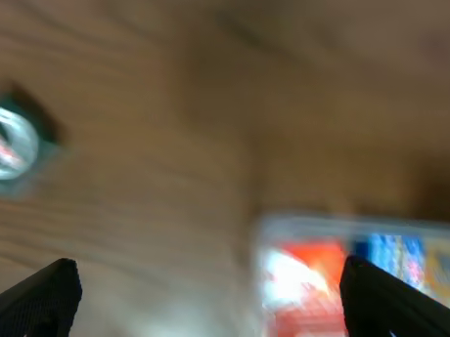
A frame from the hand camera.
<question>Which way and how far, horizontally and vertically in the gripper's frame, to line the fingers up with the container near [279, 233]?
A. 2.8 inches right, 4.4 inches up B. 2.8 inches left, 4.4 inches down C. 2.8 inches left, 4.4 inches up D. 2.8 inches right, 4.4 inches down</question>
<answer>D. 2.8 inches right, 4.4 inches down</answer>
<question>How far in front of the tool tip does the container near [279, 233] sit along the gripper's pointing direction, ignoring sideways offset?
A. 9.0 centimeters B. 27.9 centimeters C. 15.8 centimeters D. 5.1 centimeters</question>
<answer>C. 15.8 centimeters</answer>
